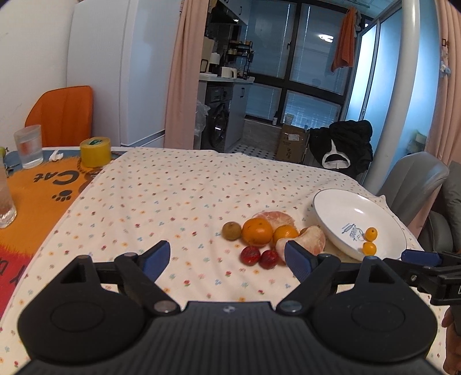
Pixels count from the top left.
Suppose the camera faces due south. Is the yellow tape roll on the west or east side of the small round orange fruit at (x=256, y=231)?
East.
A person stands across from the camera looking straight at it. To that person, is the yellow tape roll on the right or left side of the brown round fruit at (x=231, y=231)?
Right.
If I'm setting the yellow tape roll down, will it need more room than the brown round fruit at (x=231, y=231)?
Yes.
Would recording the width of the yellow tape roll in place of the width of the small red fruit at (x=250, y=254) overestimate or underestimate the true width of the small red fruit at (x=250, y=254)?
Overestimate.
